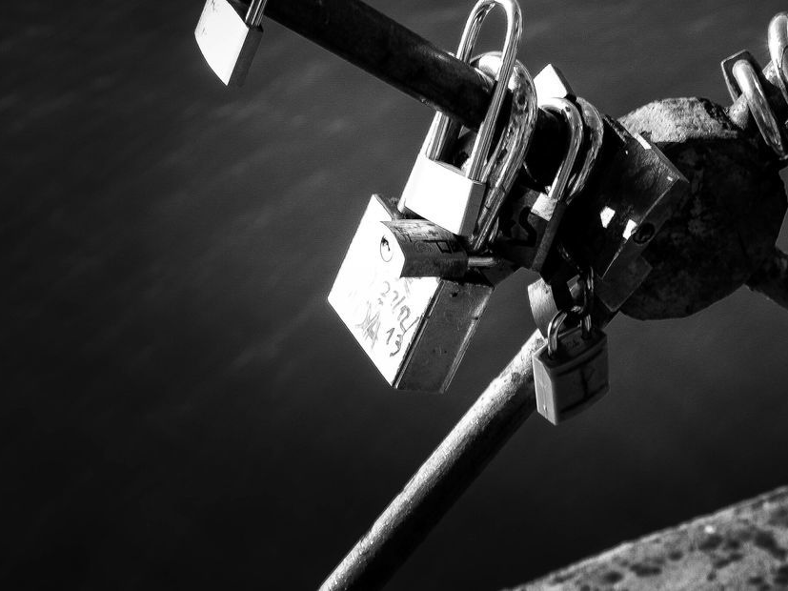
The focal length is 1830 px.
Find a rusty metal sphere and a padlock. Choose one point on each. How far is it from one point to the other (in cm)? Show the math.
Rusty metal sphere: at (709, 210), depth ≈ 52.2 cm
Padlock: at (426, 305), depth ≈ 50.5 cm
Difference across the image ≈ 8.3 cm
Depth difference = 52.2 - 50.5 = 1.7 cm
Straight-line distance = √(difference across the image² + depth difference²) = √(8.3² + 1.7²) = 8.5 cm
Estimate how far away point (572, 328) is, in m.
0.518
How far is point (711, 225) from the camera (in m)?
0.522
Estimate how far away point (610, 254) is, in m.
0.499
